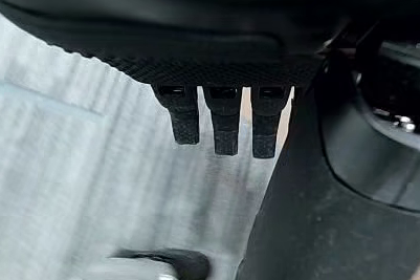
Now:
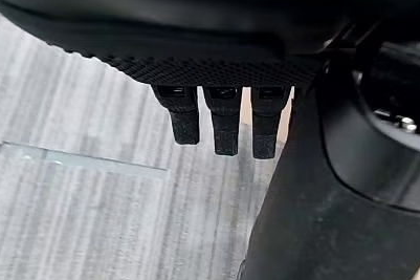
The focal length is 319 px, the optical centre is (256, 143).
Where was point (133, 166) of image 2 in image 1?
[64, 104]
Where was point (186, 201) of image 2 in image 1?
[121, 151]
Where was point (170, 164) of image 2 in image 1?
[107, 109]
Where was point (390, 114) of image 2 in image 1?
on the gripper
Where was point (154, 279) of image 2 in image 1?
[74, 226]
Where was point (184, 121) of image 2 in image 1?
on the gripper
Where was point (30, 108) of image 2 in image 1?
out of view
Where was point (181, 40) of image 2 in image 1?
on the gripper
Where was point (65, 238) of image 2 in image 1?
out of view
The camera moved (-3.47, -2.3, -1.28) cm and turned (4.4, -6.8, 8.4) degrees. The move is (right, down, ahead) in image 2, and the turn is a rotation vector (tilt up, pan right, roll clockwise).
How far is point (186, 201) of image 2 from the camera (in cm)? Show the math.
In image 1: (121, 151)
Lens distortion: small
Without the rotation = (121, 151) rotated by (-4.4, 6.8, -8.4) degrees = (167, 191)
Disparity in x = 167 - 186 = -19 px
Pixels from centre = 167 - 256 = -89 px
Depth = (focal length · move right - pixels from centre · move ahead) / disparity = (319 · (-3.47) - (-89) · (-1.28)) / (-19) = (-1106.93 - 113.92) / (-19) = -1220.85 / (-19) = 64.3 cm
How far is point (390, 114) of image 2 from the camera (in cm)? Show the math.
In image 1: it moves with the camera, so can't triangulate
Depth by eye ≈ 6.1 cm
